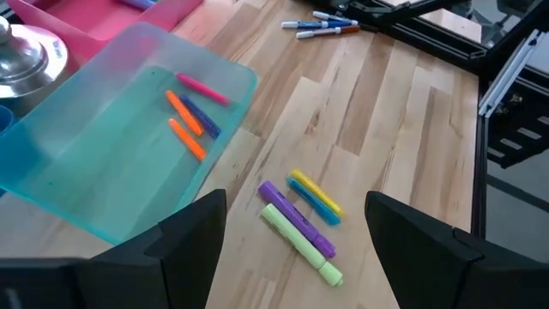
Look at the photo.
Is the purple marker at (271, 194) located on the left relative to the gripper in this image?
yes

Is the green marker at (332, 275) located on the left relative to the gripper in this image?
no

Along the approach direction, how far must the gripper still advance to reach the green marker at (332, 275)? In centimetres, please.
15.3

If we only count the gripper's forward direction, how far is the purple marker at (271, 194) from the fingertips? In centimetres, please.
21.3

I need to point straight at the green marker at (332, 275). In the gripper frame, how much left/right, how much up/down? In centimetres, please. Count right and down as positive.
5.2, 17.7

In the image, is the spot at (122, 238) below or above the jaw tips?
below

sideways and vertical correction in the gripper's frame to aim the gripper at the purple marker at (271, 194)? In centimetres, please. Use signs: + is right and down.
-1.7, 10.7

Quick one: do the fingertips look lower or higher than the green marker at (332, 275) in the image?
higher

